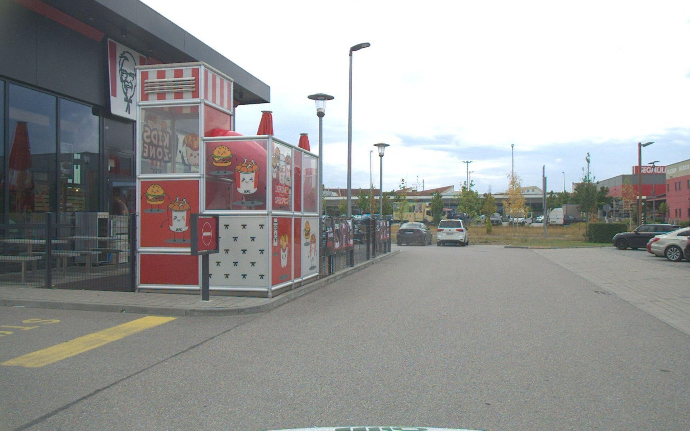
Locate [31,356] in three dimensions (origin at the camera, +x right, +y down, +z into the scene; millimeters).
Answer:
(-3315, 1432, 6032)

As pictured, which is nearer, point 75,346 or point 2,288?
point 75,346

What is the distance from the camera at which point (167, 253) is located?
32.3ft

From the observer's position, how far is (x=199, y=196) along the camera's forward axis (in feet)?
32.1

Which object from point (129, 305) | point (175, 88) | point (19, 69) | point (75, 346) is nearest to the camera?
point (75, 346)

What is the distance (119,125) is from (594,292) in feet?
43.5

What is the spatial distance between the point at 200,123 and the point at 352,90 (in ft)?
23.9

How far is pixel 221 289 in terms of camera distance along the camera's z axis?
9.63 metres

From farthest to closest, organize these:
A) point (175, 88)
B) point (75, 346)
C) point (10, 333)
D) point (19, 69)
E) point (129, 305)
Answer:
point (19, 69) → point (175, 88) → point (129, 305) → point (10, 333) → point (75, 346)

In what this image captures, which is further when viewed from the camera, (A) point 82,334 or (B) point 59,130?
(B) point 59,130

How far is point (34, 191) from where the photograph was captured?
731 inches

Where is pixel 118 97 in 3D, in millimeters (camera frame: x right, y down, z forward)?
(-6516, -3080, 16313)

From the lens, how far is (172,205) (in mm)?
9863

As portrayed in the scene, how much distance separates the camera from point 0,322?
771 cm

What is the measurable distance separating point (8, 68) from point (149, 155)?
4.92m

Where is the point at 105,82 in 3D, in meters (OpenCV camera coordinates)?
(-6.71, -3.39, 15.91)

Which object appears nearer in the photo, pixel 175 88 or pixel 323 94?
pixel 175 88

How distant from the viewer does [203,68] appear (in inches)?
383

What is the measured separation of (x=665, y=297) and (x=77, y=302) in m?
11.0

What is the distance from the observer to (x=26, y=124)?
60.9ft

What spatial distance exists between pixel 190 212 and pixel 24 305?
2803mm

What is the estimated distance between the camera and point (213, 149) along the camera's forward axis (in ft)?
32.6

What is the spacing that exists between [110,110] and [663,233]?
2147 centimetres
